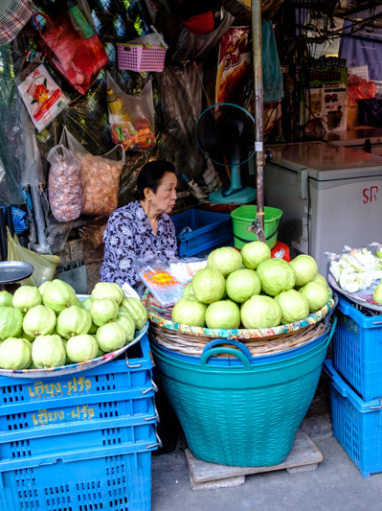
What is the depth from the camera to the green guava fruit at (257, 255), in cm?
281.4
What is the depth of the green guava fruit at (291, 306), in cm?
257.0
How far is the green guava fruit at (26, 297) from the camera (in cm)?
249.0
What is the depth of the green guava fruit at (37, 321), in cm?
239.3
